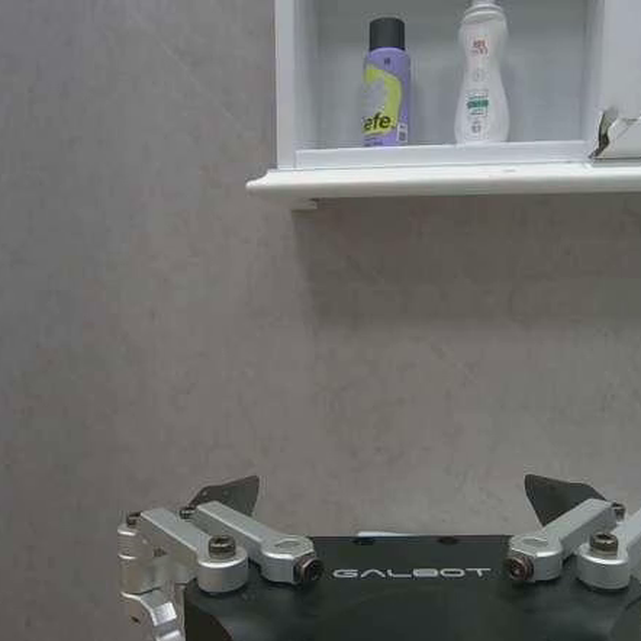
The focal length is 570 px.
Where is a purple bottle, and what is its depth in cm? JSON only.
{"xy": [387, 79], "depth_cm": 52.7}
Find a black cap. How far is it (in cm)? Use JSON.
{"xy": [387, 29], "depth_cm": 52.6}
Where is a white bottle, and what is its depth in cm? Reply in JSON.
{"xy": [482, 119], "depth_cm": 49.8}
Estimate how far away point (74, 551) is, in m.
0.736
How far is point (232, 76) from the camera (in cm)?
61.0
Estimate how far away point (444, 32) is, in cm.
57.9
